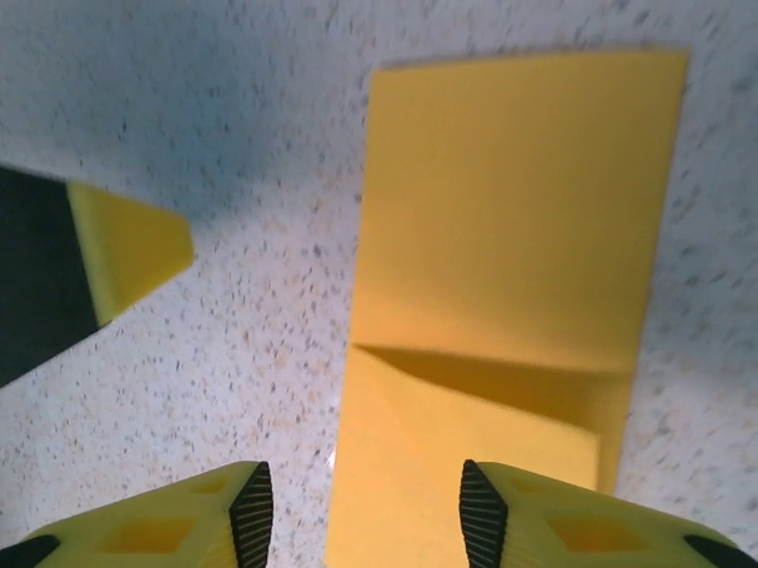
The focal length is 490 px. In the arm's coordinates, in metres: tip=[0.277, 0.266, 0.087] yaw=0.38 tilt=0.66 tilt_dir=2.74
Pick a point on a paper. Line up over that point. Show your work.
Paper: pixel (515, 177)
Going straight down, the gripper lands at: (482, 406)
Error right in the picture ≈ 0.012 m
Error up in the picture ≈ 0.073 m
Picture right, in the arm's axes = (cos(yaw), sin(yaw)) = (cos(0.38), sin(0.38)) = (0.929, 0.371)
Picture up, in the arm's axes = (-sin(yaw), cos(yaw)) = (-0.371, 0.929)
Move = error right × picture right + error up × picture up = 0.012 × (0.929, 0.371) + 0.073 × (-0.371, 0.929) = (-0.016, 0.072) m
Target = tip + move = (0.277, 0.266) + (-0.016, 0.072) = (0.261, 0.338) m
Length of the move = √((-0.016)² + 0.072²) = 0.074 m
Already lined up (within 0.02 m)? 0.074 ≥ 0.02, so no
